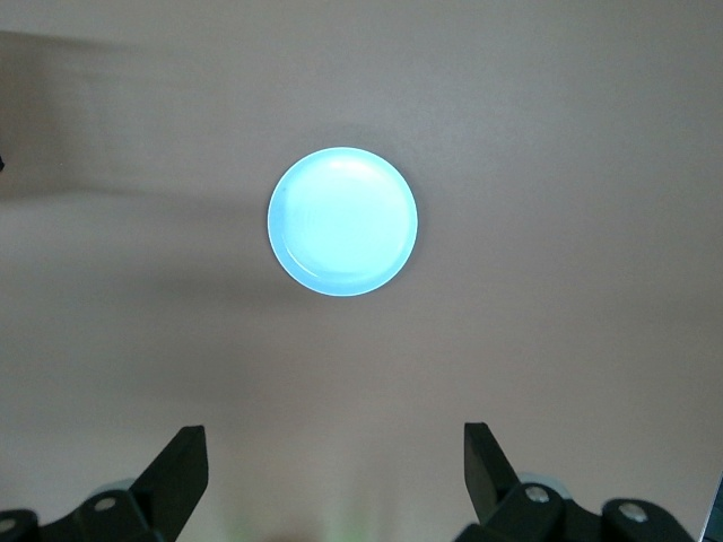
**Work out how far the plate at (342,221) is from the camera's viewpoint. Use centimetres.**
Roughly 55.5 cm

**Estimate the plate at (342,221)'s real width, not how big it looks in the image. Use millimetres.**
Roughly 188 mm

